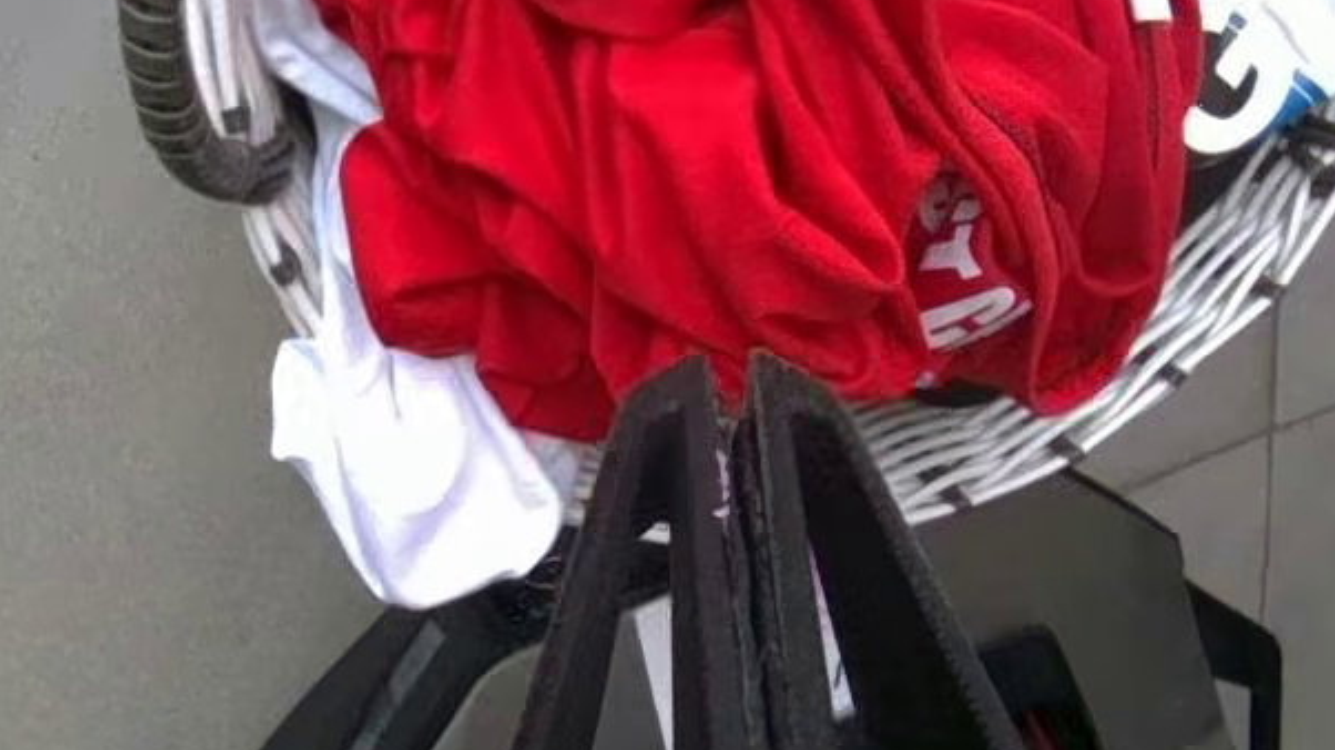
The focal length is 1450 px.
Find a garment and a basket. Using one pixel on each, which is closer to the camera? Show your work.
Garment: at (779, 80), depth ≈ 28.6 cm
Basket: at (956, 451), depth ≈ 41.4 cm
Depths: 28.6 < 41.4
Closer: garment
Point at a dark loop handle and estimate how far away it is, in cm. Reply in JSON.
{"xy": [236, 169], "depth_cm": 32.8}
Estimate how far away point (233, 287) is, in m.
0.73
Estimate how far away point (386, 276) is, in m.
0.32
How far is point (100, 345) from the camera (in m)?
0.72
